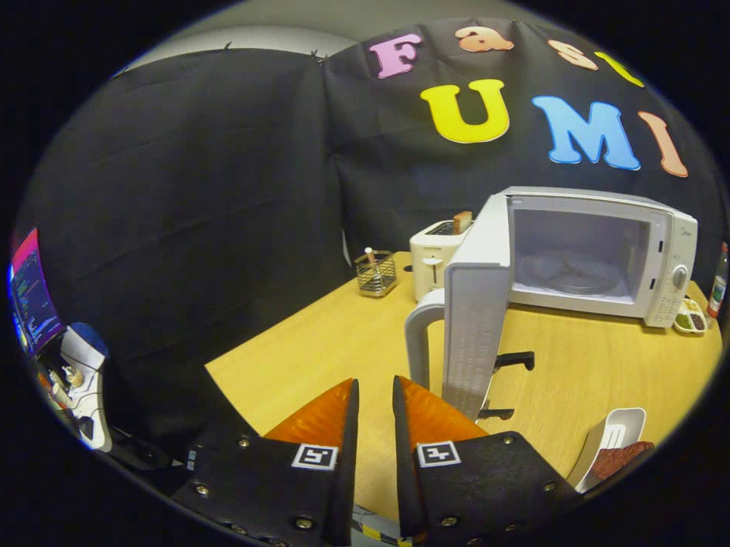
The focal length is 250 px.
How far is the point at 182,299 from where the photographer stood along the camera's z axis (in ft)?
2.127

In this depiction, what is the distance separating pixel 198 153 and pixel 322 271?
723 millimetres

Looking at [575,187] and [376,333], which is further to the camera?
[575,187]

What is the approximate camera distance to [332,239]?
40.05 inches

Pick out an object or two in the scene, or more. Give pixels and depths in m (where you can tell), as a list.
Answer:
- wire basket (376,273)
- glass turntable (578,279)
- white tray (608,441)
- curved handle (418,334)
- toaster (438,258): 0.440 m
- wooden table (338,343): 0.446 m

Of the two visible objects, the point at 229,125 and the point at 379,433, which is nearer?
the point at 379,433

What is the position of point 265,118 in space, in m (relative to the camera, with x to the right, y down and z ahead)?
(-0.382, -0.671, 0.707)

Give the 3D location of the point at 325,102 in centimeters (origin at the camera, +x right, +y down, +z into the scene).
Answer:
(-18.8, -88.0, 84.7)

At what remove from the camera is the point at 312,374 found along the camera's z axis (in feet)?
1.202

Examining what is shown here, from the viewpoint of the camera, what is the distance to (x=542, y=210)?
305 mm

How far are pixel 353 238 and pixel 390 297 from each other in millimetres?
574

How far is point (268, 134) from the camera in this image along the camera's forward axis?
29.07 inches

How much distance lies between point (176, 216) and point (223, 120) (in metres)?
0.420

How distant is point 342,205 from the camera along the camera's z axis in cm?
104.3

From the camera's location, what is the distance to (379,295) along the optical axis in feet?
1.944

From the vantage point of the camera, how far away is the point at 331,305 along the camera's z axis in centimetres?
61.0

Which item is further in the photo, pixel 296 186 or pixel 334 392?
pixel 296 186

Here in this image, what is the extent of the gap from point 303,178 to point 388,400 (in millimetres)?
891
